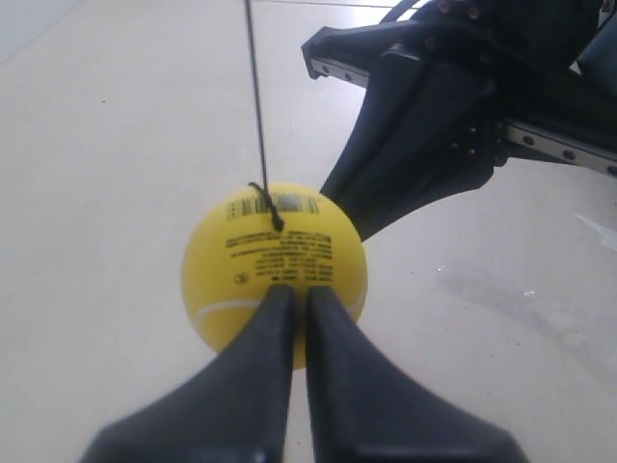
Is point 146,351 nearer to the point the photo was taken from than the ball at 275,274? no
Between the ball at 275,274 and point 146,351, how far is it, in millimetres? 232
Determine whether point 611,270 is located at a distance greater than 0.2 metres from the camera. yes
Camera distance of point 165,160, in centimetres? 46.0
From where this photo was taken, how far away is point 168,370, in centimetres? 30.8
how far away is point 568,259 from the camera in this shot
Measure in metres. 0.356
